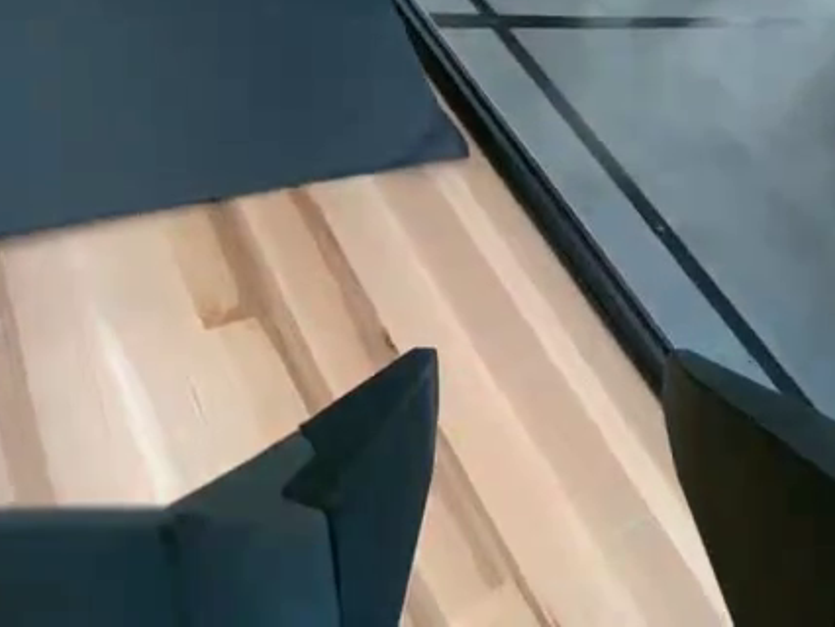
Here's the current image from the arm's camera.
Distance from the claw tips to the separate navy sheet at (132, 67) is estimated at 16.3 inches.
